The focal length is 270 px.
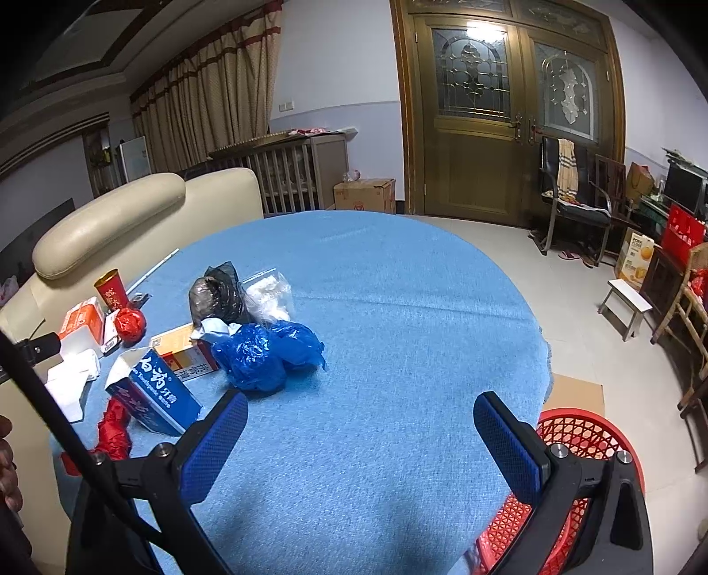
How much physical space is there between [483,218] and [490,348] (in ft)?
8.240

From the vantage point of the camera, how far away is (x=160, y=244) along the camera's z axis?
2.010ft

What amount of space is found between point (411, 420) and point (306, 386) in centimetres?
10.8

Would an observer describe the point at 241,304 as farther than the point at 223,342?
Yes

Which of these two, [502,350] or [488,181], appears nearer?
[502,350]

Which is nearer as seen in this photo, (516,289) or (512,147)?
(516,289)

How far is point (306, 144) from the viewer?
1.756 m

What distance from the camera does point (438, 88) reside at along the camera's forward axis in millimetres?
1715

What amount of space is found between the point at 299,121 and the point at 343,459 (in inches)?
115.60

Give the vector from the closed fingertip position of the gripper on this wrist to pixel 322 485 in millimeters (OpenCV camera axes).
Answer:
(-28, 100, 51)

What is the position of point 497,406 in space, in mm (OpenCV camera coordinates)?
(54, 36, 90)

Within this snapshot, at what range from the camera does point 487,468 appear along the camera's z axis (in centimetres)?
17.3

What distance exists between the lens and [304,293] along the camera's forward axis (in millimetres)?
402

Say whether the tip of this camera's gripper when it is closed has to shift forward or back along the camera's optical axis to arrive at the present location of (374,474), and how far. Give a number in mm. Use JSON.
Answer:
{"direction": "forward", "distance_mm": 57}

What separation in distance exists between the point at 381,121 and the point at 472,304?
242.3 centimetres

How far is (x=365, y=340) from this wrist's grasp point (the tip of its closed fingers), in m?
0.181

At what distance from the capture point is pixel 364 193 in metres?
2.103

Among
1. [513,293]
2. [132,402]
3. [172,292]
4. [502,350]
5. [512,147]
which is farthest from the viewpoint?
[512,147]

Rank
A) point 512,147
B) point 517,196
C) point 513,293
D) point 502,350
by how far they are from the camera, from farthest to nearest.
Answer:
point 517,196 → point 512,147 → point 513,293 → point 502,350

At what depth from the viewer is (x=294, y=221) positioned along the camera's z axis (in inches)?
27.22

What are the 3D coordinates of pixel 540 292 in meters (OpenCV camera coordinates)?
(1.115, -0.118, 1.388)

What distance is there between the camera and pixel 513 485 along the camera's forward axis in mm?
64

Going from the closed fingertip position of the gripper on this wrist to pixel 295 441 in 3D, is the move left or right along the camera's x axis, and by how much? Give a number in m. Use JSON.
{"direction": "left", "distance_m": 0.055}

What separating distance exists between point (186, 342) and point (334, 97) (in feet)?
8.813

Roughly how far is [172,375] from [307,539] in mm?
187

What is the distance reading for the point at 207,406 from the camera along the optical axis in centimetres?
24.6

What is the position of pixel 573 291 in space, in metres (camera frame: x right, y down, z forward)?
(1.409, -0.132, 1.360)
